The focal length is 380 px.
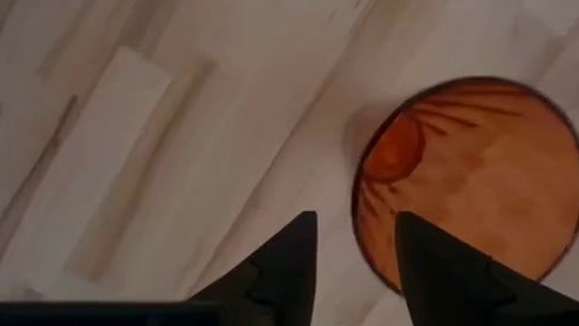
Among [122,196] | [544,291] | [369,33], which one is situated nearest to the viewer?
[544,291]

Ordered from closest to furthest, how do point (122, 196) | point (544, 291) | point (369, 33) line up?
point (544, 291)
point (369, 33)
point (122, 196)

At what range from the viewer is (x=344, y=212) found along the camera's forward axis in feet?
0.996

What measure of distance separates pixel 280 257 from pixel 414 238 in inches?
1.27

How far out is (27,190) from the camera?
30.4 cm

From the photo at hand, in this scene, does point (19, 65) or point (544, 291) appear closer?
point (544, 291)

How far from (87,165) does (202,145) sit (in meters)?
0.087

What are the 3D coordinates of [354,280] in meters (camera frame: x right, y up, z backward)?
(0.055, -0.099, -0.315)

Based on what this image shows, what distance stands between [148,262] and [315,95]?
188 millimetres

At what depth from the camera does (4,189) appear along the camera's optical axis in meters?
0.305

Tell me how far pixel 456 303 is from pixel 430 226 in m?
0.026

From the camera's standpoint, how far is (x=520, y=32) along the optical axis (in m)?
0.272

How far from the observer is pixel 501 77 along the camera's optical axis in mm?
279

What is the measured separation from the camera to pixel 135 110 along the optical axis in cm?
29.1

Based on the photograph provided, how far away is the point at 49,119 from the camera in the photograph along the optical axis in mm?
293

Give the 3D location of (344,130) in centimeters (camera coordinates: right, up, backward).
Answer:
(4.2, 2.5, -29.0)

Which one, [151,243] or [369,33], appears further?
[151,243]

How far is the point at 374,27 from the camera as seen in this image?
0.275 meters

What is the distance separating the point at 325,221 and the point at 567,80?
0.730 ft

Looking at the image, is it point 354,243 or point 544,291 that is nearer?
point 544,291

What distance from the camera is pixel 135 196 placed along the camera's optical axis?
0.997 feet

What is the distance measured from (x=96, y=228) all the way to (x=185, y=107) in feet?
0.391

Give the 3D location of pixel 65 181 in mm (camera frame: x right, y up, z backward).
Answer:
(-168, -14, -302)
